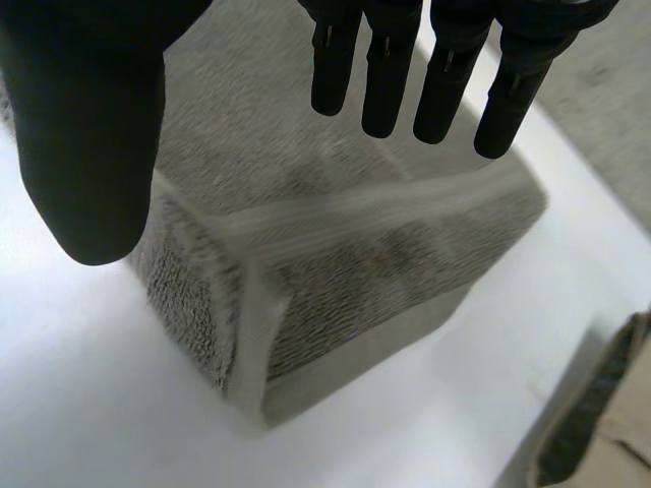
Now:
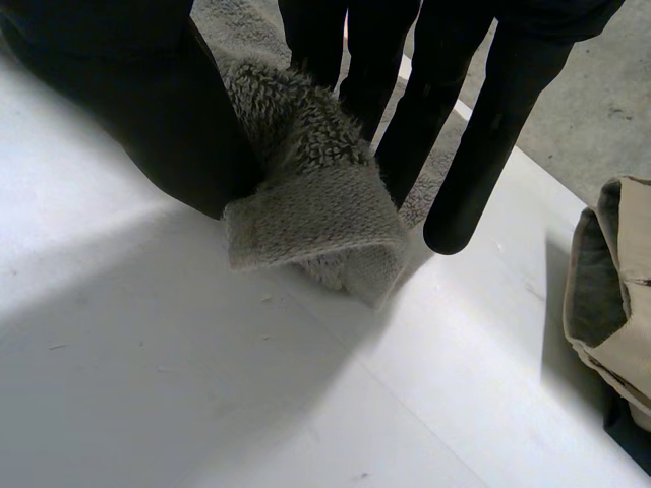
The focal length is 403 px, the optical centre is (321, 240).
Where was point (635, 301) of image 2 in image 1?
[589, 461]
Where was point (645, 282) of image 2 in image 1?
[614, 441]
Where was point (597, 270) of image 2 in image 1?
[614, 389]
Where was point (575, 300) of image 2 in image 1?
[569, 416]
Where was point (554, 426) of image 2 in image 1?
out of view
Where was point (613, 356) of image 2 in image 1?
out of view
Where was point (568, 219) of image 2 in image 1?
[639, 300]
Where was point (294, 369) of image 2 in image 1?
[235, 436]
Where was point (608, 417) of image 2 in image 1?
out of view
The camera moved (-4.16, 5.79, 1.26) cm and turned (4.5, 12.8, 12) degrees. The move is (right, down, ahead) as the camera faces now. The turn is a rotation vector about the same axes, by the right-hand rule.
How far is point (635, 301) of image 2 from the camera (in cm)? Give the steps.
Match in image 1: (589, 461)
Lens distortion: small
Corrected for the turn = (589, 461) rotated by (-4.5, -12.8, -12) degrees = (520, 426)
Shift in y = 426 - 301 = 125 px
Pixels from centre = 426 - 240 = 186 px
Depth = (focal length * move down - pixels from centre * move ahead) / shift = (403 * 5.79 - 186 * 1.26) / 125 = (2333.37 - 234.36) / 125 = 2099.01 / 125 = 16.8 cm
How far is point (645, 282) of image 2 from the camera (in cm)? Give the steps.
Match in image 1: (614, 441)
Lens distortion: small
Corrected for the turn = (614, 441) rotated by (-4.5, -12.8, -12) degrees = (535, 401)
Shift in y = 401 - 282 = 119 px
Pixels from centre = 401 - 240 = 161 px
Depth = (focal length * move down - pixels from centre * move ahead) / shift = (403 * 5.79 - 161 * 1.26) / 119 = (2333.37 - 202.86) / 119 = 2130.51 / 119 = 17.9 cm
